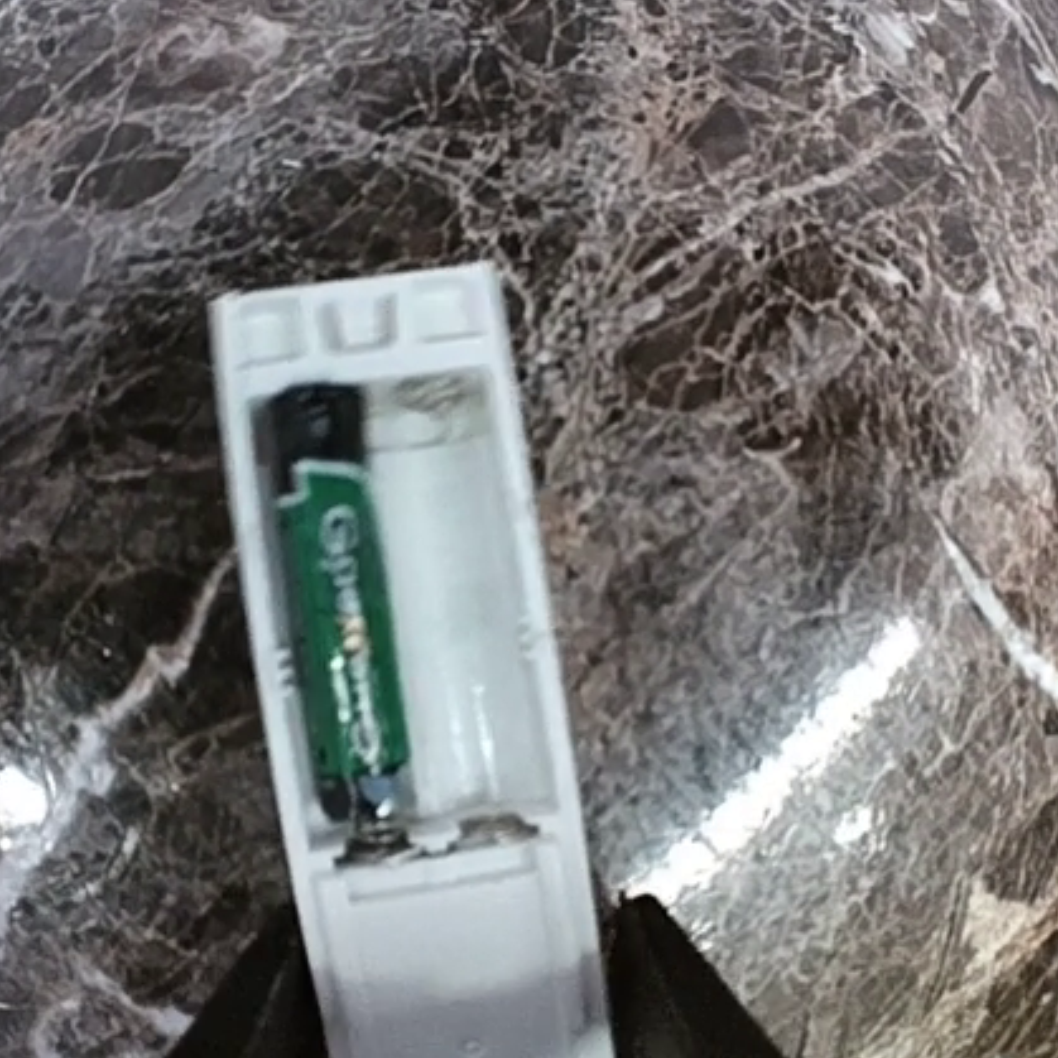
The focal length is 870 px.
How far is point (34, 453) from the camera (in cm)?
10.3
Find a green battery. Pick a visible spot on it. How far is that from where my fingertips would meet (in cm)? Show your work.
Where the fingertips would meet: pixel (469, 936), depth ≈ 9.2 cm
Green battery: pixel (321, 455), depth ≈ 8.2 cm
Ahead = object depth - fingertip depth = 8.2 - 9.2 = -1.0 cm
Right of the fingertips ≈ -1.5 cm
Down from the fingertips ≈ -5.6 cm
Straight-line distance = sqrt(ahead^2 + right^2 + down^2) = sqrt((-1.0)^2 + (-1.5)^2 + (-5.6)^2) = 5.9 cm
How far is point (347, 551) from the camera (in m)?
0.08
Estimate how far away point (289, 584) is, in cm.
8.1
